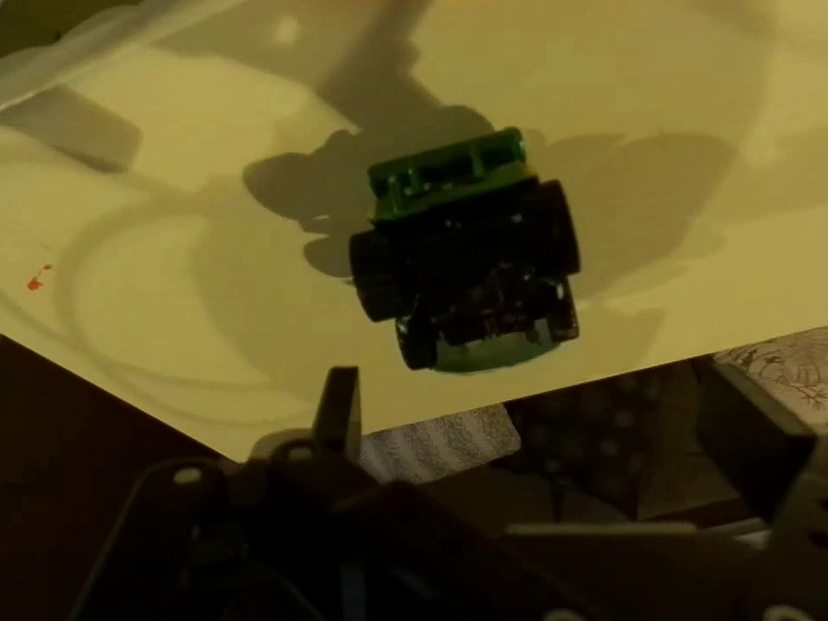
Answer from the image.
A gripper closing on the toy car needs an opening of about 6.5 centimeters.
